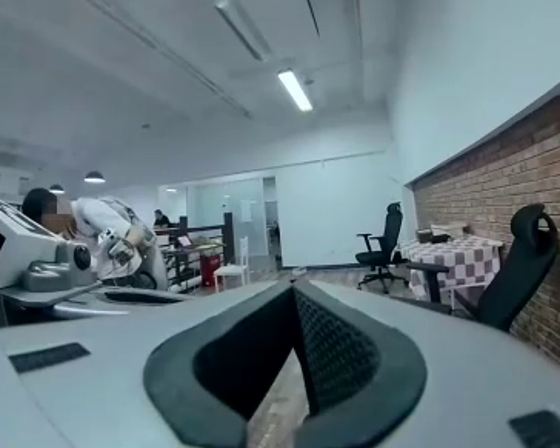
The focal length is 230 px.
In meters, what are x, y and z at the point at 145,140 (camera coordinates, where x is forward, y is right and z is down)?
(5.307, -3.526, -1.990)

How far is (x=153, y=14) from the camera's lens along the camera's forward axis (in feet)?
5.642

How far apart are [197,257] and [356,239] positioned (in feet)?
9.415

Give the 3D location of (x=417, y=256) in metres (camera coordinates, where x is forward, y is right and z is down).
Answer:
(1.438, 0.908, 0.249)

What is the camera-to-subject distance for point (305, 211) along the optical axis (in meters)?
4.501

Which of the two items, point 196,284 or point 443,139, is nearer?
point 443,139

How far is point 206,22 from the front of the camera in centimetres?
194.5

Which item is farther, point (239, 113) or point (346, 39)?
point (239, 113)

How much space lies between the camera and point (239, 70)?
2.950 metres

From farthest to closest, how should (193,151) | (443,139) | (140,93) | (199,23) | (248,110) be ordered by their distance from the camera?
(193,151) → (248,110) → (140,93) → (199,23) → (443,139)

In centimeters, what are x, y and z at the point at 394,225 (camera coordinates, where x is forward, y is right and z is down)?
(300.5, 155.7, 6.7)

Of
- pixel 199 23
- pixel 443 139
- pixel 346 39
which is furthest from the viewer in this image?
pixel 346 39

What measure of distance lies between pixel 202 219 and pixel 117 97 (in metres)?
3.162

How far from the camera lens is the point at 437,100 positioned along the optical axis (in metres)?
1.499

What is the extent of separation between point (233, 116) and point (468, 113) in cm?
454.9

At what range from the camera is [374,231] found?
13.416 feet

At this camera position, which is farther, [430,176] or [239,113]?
[239,113]

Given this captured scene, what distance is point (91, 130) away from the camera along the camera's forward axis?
4.339 meters

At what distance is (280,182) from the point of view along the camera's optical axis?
4.611 m

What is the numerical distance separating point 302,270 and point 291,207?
1.239m

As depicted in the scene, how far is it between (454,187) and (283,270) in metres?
3.506

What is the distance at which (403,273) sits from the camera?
334.0 cm

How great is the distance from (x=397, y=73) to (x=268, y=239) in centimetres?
390.4
